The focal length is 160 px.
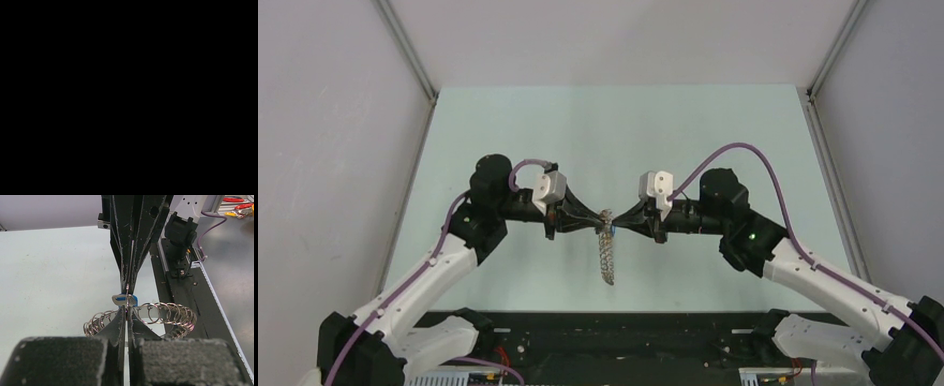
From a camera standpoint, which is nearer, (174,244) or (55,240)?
(174,244)

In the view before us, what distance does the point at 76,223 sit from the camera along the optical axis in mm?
750

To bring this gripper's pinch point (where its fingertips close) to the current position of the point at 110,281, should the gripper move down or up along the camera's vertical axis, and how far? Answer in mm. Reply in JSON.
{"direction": "up", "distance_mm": 51}

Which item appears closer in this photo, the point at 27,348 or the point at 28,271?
the point at 27,348

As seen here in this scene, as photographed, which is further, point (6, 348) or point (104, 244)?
point (104, 244)

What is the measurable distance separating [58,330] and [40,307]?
0.102 m

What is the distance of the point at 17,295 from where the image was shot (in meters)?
0.483

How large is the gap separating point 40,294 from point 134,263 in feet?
1.419

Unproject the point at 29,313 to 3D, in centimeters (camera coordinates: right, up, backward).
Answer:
(-28.4, -6.1, -44.4)

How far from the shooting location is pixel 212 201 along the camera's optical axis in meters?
0.699

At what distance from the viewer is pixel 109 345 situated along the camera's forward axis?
4.0 cm

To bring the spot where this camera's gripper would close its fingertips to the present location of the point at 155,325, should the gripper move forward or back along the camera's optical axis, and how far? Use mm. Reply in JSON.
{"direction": "forward", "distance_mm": 260}

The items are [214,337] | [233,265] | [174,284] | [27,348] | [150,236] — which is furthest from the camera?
[233,265]

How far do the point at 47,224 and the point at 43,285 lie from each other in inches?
16.03

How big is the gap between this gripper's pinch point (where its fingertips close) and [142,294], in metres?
0.324

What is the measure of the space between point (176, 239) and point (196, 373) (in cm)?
47.3

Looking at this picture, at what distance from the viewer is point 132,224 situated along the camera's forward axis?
0.475 feet

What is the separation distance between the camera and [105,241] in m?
0.626

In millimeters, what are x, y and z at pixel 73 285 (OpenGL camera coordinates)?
(-178, 21, -498)

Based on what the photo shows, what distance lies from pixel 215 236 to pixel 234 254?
10.9 centimetres

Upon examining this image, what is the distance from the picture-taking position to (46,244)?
630mm

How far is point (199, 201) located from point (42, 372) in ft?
1.591

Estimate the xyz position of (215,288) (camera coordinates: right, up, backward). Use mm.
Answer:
(262, 9, -465)

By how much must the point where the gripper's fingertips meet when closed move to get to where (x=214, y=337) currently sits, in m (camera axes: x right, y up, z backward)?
(0.213, -0.094, -0.228)

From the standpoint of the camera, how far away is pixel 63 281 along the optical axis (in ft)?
1.675

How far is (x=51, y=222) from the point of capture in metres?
0.741

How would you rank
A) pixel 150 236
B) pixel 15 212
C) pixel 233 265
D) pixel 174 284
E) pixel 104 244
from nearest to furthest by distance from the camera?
pixel 150 236
pixel 174 284
pixel 233 265
pixel 104 244
pixel 15 212
